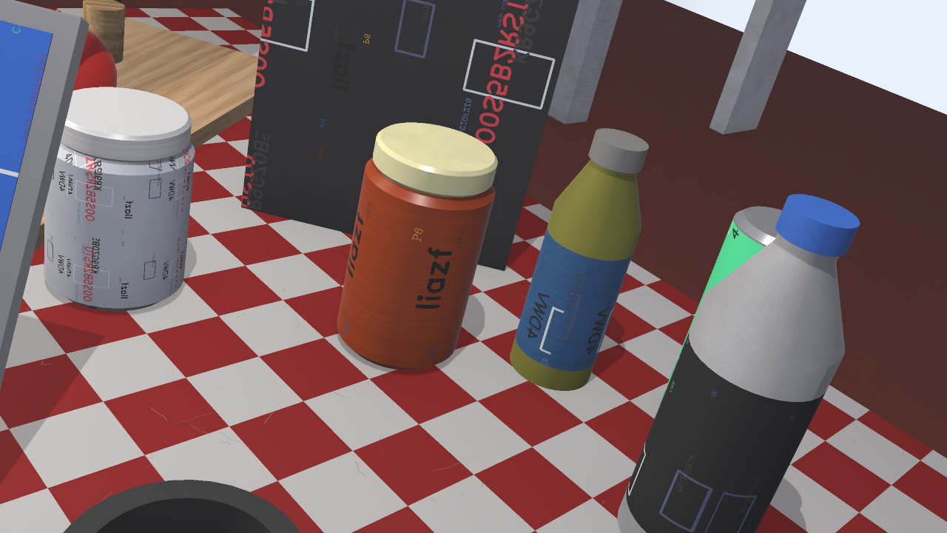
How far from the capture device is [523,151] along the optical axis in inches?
24.48

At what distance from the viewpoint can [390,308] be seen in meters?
0.51

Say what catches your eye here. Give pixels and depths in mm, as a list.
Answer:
- jar [416, 244]: 486 mm

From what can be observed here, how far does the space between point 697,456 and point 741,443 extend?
0.02 meters

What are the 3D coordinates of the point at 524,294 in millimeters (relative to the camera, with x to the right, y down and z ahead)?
(36, 19, 643)

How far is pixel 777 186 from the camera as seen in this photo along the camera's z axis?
2.95m

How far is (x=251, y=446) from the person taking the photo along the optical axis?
450 millimetres

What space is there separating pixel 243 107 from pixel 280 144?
0.18 m

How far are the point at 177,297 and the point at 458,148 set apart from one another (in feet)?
0.62

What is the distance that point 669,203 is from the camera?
102.68 inches

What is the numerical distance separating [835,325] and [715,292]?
0.05 metres

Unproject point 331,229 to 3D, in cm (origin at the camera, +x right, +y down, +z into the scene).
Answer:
(-10.2, -2.6, 66.1)

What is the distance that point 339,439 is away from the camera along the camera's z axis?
1.538 ft

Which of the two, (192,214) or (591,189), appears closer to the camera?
(591,189)

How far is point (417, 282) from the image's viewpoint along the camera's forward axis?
0.50 meters

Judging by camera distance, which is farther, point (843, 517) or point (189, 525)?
point (843, 517)

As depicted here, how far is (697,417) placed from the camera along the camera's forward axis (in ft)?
1.32

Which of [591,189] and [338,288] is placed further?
[338,288]
